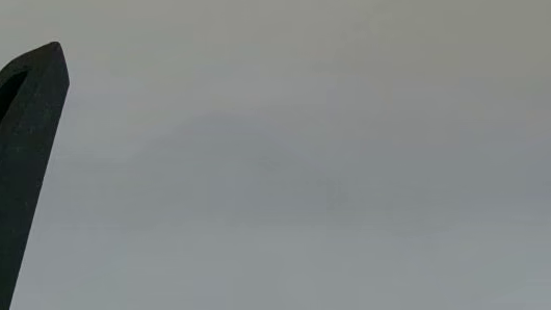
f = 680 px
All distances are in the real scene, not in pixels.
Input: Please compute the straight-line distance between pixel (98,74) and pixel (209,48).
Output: 7.7 cm
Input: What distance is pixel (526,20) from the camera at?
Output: 50.6 cm
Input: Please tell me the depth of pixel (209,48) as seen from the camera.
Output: 44.9 cm
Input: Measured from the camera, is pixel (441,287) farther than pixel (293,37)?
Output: No
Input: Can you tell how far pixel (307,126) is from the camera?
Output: 40.6 cm
